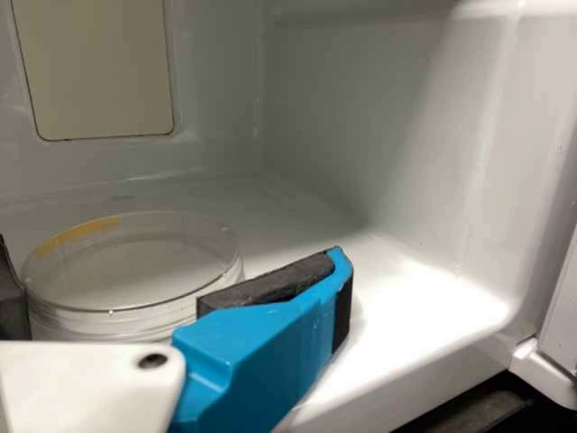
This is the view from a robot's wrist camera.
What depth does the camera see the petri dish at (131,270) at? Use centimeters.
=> 20.8cm
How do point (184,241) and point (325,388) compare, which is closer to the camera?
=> point (325,388)
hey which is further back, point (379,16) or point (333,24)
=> point (333,24)
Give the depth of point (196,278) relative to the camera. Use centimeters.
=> 20.3cm
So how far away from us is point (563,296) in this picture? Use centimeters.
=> 16.7cm
